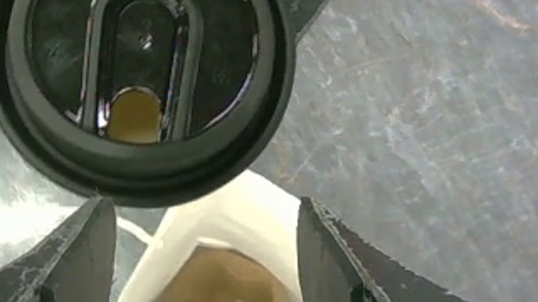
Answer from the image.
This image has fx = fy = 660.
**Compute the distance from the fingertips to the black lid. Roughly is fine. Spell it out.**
six centimetres

